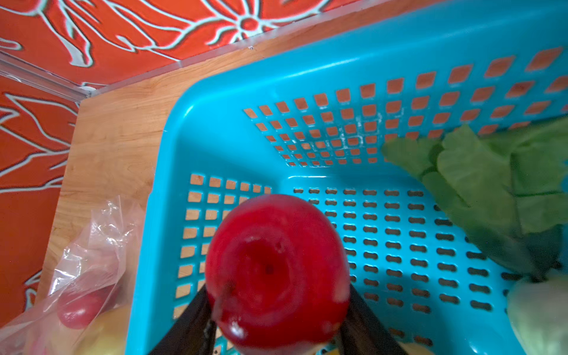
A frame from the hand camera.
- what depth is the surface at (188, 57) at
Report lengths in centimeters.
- Roughly 33.2 cm.
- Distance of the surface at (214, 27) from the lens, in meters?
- Approximately 0.270 m.
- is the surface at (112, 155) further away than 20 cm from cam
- Yes
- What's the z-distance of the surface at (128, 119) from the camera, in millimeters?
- Maybe 360 mm.
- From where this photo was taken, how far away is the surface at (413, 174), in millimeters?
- Looks like 124 mm.
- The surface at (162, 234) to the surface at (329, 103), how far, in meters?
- About 0.112 m.
